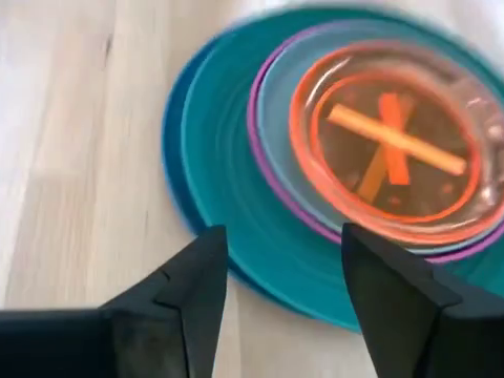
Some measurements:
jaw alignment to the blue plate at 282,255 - 0.9 centimetres to the right; 4.7 centimetres down
